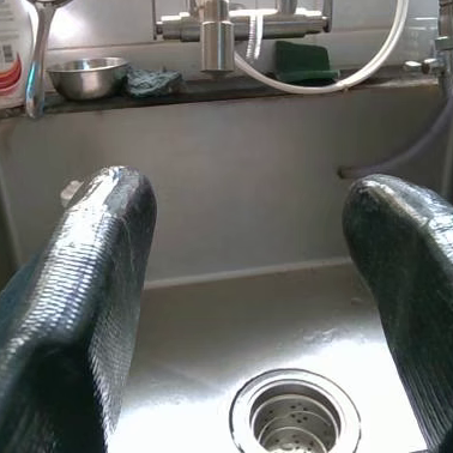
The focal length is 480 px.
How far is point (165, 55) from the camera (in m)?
0.53
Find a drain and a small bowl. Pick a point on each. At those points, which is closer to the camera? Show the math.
Drain: pixel (287, 410), depth ≈ 42.8 cm
Small bowl: pixel (95, 78), depth ≈ 48.6 cm
Compare the depths: 42.8 < 48.6
Answer: drain
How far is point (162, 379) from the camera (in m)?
0.46
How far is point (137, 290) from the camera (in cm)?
8.3
